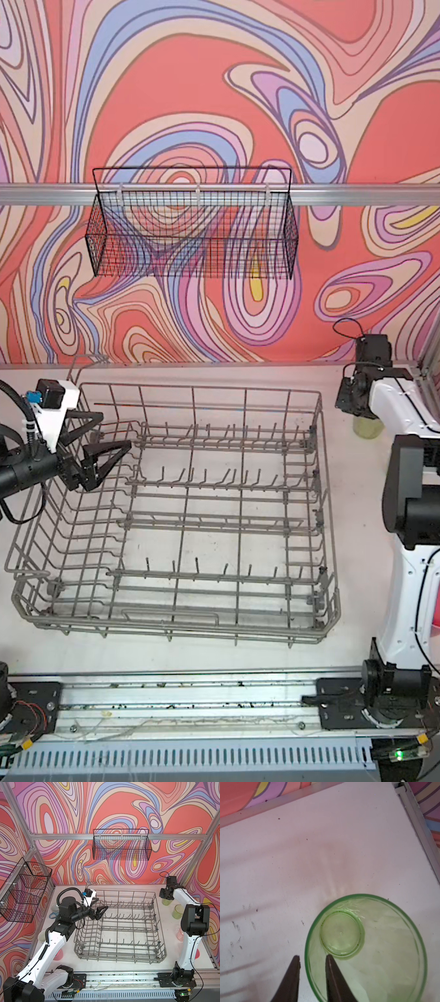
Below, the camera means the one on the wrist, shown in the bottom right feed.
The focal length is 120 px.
The point at (245, 993) has a depth from the camera of 156 mm.
The point at (405, 833) and the point at (231, 800) are 289 mm apart.
Straight-line distance, the point at (354, 881) to the point at (373, 878): 28 mm.
